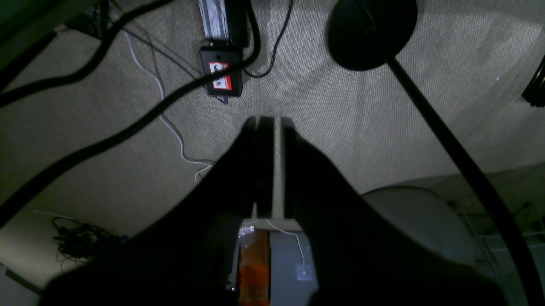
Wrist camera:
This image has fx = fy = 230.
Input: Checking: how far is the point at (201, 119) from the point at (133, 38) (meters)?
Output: Roughly 0.297 meters in a straight line.
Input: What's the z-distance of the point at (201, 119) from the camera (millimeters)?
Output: Close to 815 millimeters.
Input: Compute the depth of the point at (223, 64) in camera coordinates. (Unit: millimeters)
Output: Maybe 596 millimeters.
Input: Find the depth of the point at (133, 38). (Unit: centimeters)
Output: I'd estimate 61.5 centimeters.
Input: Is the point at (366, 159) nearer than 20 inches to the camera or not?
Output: No.
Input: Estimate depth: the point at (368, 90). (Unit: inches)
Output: Looks like 28.9 inches.
